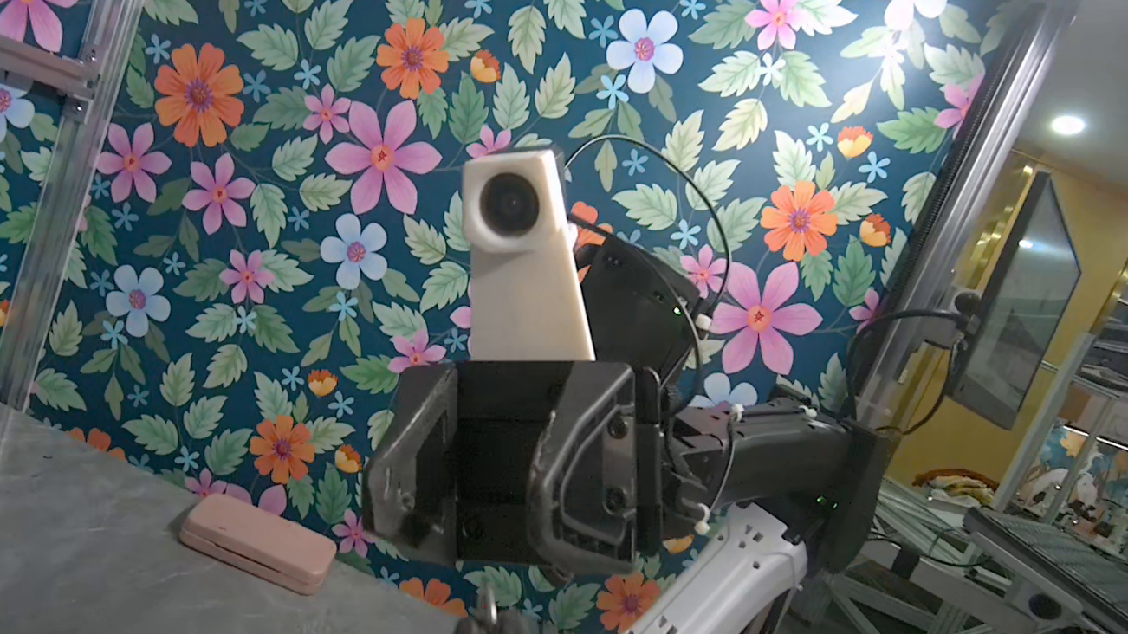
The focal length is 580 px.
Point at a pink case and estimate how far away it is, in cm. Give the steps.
Location: (237, 533)
Edges: (190, 512), (328, 571)
Size in the image = sqrt((328 - 190)^2 + (571 - 512)^2) = 150 px
True size: about 16.4 cm
Distance = focal length * true size / size in the image = 580 * 16.4 / 150 = 63.4 cm
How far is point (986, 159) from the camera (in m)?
0.66
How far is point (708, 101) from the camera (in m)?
0.69
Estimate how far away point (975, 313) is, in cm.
53.4
